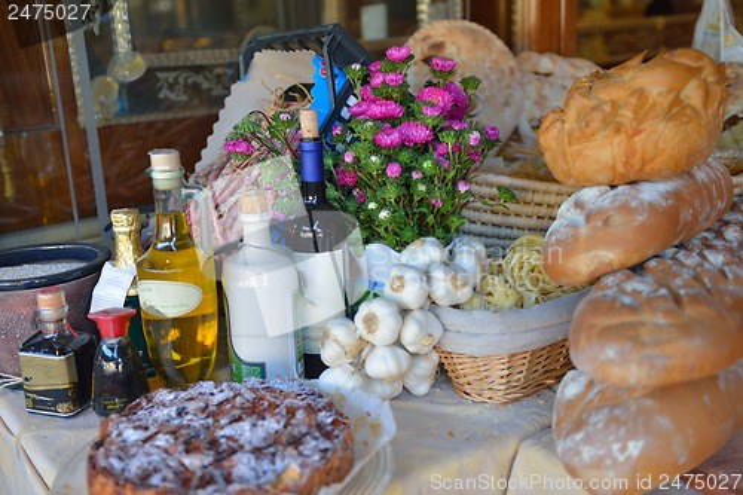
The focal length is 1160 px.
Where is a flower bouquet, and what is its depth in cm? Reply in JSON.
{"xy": [407, 150], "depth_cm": 145.9}
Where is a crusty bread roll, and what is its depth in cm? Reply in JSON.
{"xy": [636, 121], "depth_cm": 130.0}
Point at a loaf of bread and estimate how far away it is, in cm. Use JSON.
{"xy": [632, 222], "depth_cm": 126.4}
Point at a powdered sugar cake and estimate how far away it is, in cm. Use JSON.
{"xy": [222, 442], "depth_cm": 116.4}
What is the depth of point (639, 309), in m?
1.193
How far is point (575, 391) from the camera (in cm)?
124.0
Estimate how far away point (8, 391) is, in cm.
145.6
